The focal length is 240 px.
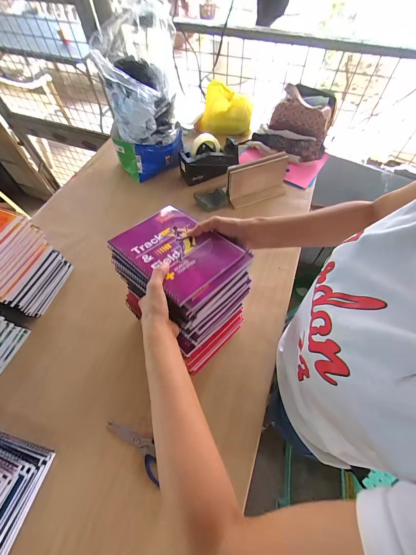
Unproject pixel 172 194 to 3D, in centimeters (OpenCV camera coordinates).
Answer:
(-13.4, -30.9, 91.1)

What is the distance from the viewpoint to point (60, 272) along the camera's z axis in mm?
649

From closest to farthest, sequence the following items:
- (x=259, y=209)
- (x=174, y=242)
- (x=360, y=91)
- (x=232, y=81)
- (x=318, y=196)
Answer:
(x=174, y=242) → (x=259, y=209) → (x=360, y=91) → (x=232, y=81) → (x=318, y=196)

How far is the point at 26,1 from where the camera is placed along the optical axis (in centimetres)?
97.4

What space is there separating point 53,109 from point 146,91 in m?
1.25

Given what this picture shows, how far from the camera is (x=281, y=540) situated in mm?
166

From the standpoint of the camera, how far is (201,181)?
887mm

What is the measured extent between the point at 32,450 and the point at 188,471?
41.3 centimetres

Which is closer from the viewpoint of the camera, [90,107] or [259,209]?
[259,209]

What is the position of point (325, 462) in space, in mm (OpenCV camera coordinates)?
(190, 298, 394)

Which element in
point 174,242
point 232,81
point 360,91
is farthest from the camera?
point 232,81

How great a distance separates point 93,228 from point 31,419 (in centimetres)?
52.8

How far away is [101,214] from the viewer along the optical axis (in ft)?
2.62

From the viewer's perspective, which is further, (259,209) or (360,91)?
(360,91)

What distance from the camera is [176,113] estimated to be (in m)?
1.30

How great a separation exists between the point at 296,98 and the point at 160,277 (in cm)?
94.8

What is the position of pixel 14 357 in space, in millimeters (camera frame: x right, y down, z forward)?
(-458, 190, 576)

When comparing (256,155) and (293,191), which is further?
(256,155)

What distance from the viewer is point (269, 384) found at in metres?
0.53

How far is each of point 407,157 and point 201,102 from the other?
0.98 metres

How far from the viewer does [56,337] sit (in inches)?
23.83

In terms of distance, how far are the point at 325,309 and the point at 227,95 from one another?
933 mm

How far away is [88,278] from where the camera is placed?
0.70 metres
